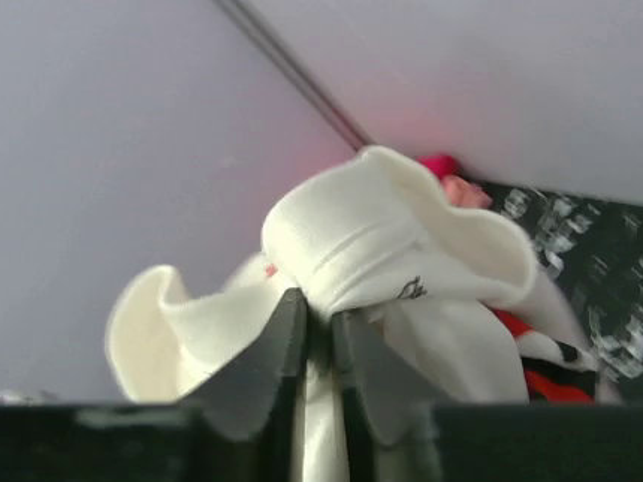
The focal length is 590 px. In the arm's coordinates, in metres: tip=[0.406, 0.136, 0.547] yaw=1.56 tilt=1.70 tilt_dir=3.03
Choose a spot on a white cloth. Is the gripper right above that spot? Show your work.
White cloth: at (371, 237)
Where the gripper would land: (319, 298)
Offset right in the picture ≈ 0.021 m
Offset up in the picture ≈ 0.003 m
Picture right, in the arm's axes = (cos(yaw), sin(yaw)) = (cos(1.56), sin(1.56)) = (0.011, 1.000)
Picture up, in the arm's axes = (-sin(yaw), cos(yaw)) = (-1.000, 0.011)
Move = offset right × picture right + offset up × picture up = 0.021 × (0.011, 1.000) + 0.003 × (-1.000, 0.011) = (-0.003, 0.021) m
New position = tip + move = (0.406, 0.136) + (-0.003, 0.021) = (0.403, 0.157) m
Distance to move = √((-0.003)² + 0.021²) = 0.021 m
Lined up (within 0.02 m)? 0.021 ≥ 0.02, so no
